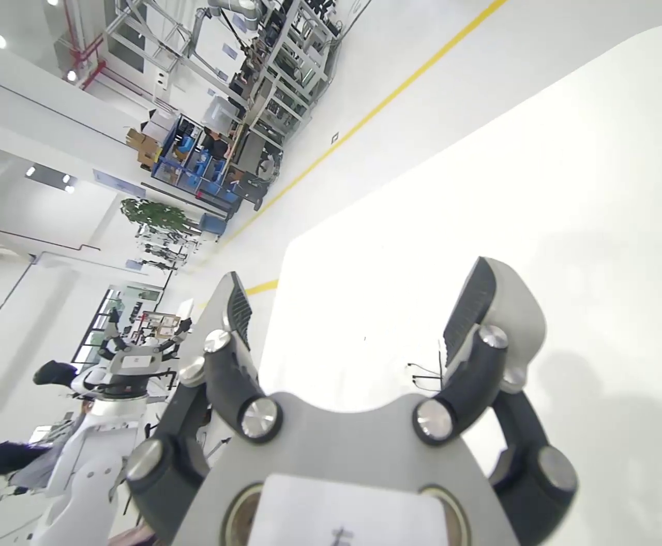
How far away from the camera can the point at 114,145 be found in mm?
3806

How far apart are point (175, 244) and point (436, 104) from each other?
6.196 metres

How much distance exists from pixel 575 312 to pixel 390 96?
234.0 centimetres

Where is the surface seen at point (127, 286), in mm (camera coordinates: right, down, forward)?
(-5191, 727, 5363)

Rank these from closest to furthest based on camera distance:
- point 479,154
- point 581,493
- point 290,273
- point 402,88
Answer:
point 581,493
point 479,154
point 290,273
point 402,88

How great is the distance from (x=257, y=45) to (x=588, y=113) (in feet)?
15.327

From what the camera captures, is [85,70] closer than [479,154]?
No

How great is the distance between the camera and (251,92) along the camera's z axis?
3.707 m

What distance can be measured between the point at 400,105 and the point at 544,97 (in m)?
1.840

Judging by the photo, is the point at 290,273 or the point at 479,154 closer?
the point at 479,154

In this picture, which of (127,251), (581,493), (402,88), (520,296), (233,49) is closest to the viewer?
(520,296)

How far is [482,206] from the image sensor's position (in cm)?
38.5

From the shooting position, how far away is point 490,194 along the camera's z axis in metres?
0.382

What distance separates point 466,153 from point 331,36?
450.5 centimetres

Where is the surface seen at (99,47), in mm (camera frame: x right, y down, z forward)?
(-4776, -3936, 4319)

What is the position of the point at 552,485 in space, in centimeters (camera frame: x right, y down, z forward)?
(4.9, 5.6, 5.6)

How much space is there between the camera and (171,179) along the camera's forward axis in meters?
4.157

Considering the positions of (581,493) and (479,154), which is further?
(479,154)

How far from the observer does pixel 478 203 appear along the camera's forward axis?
15.44 inches

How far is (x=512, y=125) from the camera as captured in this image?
393 millimetres

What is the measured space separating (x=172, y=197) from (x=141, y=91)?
8.640 feet

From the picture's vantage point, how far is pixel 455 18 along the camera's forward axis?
1720 mm

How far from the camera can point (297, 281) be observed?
77.1cm
